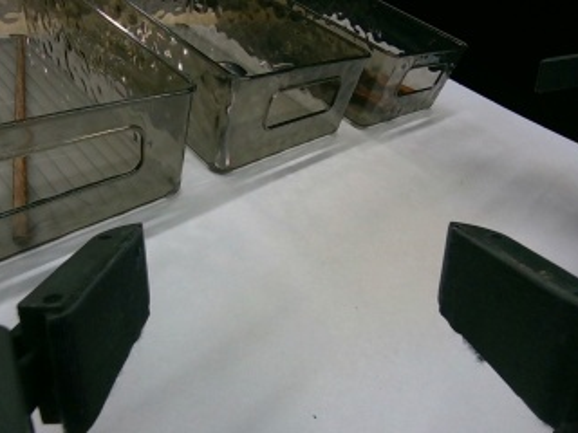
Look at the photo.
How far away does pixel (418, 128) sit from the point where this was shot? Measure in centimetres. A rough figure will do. 44 centimetres
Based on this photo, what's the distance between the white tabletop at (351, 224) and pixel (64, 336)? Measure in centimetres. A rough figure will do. 24 centimetres
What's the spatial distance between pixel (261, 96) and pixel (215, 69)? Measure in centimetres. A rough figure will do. 3 centimetres
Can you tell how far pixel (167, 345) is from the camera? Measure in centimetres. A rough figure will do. 18 centimetres
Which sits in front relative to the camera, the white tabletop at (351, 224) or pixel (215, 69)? pixel (215, 69)
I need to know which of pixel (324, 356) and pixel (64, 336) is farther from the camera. pixel (324, 356)
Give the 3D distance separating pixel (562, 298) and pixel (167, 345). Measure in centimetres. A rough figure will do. 16 centimetres
